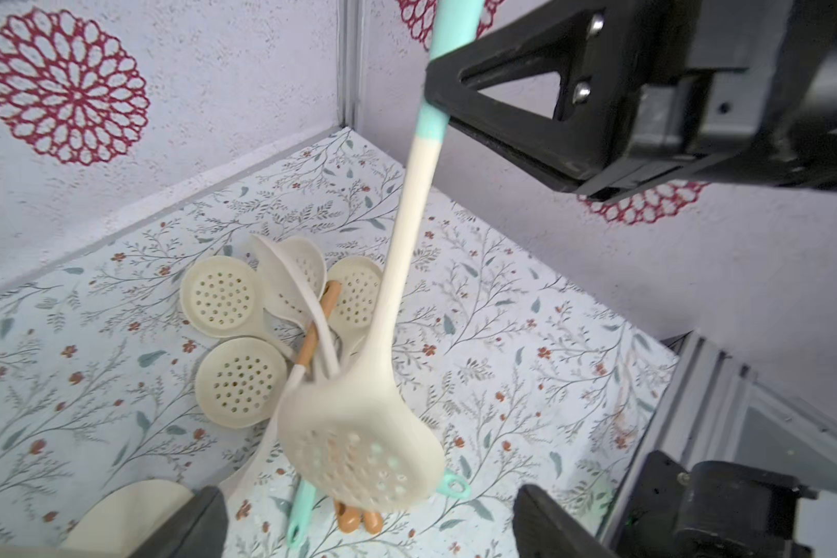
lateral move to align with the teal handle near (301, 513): 8 centimetres to the left.
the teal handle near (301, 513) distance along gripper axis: 17 centimetres.
